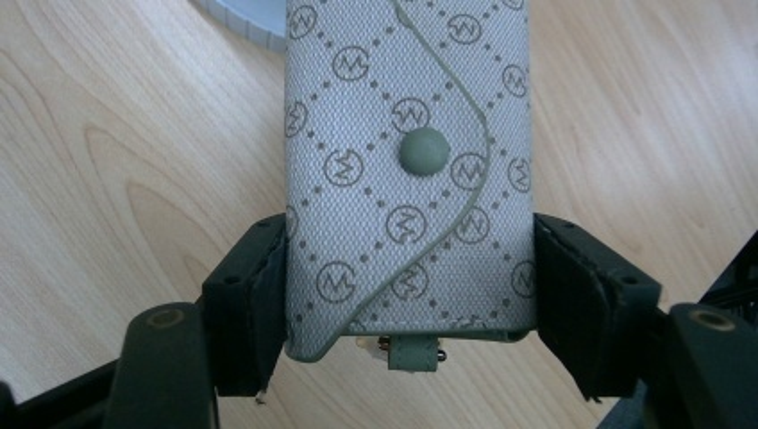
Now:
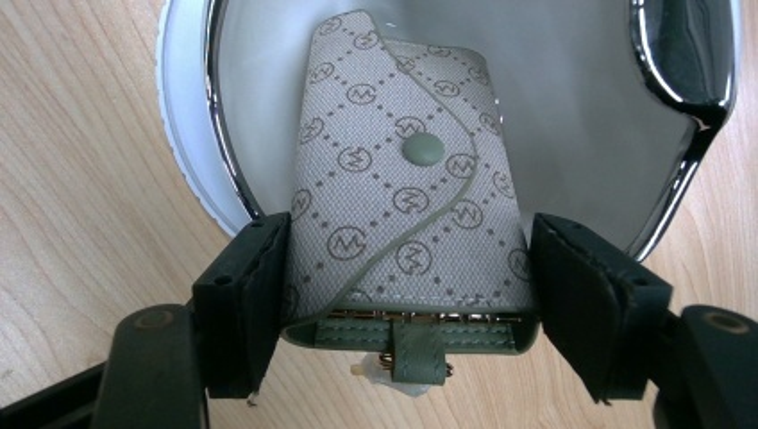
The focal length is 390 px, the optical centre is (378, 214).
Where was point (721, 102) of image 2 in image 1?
out of view
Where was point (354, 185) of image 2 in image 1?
moved
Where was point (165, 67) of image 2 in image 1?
out of view
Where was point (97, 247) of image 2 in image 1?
[86, 20]
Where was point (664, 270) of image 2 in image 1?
[652, 77]
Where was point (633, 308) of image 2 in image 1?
on the gripper
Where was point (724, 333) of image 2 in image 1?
on the gripper
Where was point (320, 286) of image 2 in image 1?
moved
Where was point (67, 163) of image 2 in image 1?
out of view
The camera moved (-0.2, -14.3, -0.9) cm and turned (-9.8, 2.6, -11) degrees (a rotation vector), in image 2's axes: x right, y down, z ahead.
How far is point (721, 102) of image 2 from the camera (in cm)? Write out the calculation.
Match in image 1: out of view, so can't triangulate
Depth: about 8.2 cm
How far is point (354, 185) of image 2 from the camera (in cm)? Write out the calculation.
Match in image 1: it moved, so can't triangulate
Depth: about 8.7 cm
